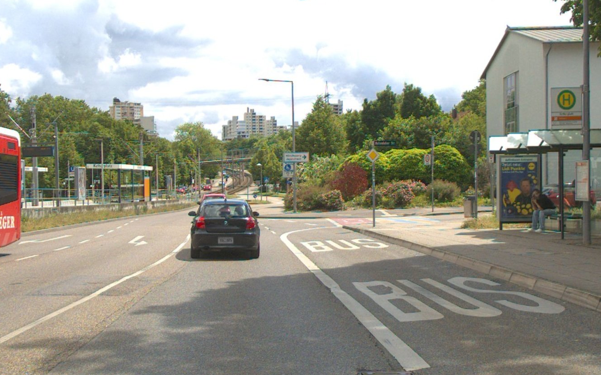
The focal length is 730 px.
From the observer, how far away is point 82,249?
778 inches

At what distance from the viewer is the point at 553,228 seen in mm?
21140

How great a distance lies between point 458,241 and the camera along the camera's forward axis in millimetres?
18684

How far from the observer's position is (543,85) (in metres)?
53.4

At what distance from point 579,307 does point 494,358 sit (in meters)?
3.00

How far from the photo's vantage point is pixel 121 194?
5029 cm

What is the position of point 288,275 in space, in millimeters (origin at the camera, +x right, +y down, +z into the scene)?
(-230, 1611, 13904)

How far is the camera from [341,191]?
151ft

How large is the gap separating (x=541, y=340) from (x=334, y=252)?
11565mm

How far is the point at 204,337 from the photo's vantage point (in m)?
7.96

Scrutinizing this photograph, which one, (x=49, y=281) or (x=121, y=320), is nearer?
(x=121, y=320)

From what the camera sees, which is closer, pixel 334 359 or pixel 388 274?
pixel 334 359

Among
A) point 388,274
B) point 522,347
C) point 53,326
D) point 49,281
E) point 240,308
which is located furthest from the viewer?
point 388,274

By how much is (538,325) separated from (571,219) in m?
14.5

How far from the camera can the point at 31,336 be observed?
7798mm

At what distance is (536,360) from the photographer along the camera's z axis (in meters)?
6.75

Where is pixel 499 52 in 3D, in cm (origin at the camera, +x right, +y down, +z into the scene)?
(1733, -1123, 6464)

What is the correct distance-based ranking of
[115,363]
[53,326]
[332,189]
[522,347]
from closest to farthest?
[115,363] → [522,347] → [53,326] → [332,189]

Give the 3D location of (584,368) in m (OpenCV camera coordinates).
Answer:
(2.46, 1.50, 6.43)

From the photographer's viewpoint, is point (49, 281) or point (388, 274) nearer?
point (49, 281)

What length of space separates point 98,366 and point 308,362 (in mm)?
1930

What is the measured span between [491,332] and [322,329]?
74.2 inches

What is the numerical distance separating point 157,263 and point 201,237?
1.26 meters
